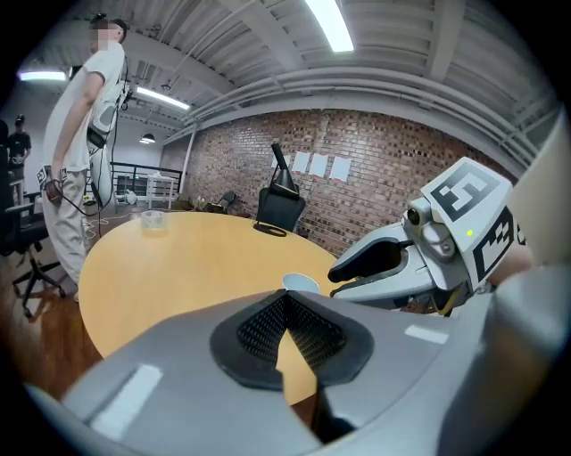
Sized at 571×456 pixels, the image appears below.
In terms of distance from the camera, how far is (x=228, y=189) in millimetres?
2604

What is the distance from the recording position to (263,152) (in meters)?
2.130

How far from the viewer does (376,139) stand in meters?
1.304

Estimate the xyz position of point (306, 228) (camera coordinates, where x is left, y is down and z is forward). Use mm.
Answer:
(-295, 33, 1819)

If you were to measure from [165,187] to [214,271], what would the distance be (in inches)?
173.27

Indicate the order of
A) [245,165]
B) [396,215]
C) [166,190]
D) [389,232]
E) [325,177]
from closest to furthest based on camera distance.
1. [389,232]
2. [396,215]
3. [325,177]
4. [245,165]
5. [166,190]

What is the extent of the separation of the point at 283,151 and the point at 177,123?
15.484 feet

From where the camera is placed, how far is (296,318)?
0.089 meters

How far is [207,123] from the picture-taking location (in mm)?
3062

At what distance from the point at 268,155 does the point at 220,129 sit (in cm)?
194.9

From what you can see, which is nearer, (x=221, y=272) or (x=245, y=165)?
(x=221, y=272)

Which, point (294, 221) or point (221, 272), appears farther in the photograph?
point (294, 221)

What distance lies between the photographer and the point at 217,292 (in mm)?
268

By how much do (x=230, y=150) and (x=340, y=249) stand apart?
2.853 m

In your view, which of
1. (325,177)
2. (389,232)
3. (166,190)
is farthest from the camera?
(166,190)

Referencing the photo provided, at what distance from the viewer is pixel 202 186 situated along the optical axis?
10.327ft

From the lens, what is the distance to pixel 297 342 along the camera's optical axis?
87mm

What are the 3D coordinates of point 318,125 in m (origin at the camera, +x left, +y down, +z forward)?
(-0.476, -1.452, 1.638)

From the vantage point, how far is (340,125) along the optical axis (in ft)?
4.889

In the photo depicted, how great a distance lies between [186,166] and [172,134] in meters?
2.501

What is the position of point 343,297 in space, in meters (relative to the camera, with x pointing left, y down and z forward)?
(-0.060, 0.073, 0.122)

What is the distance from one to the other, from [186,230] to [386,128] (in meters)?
2.215

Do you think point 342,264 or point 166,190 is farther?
point 166,190
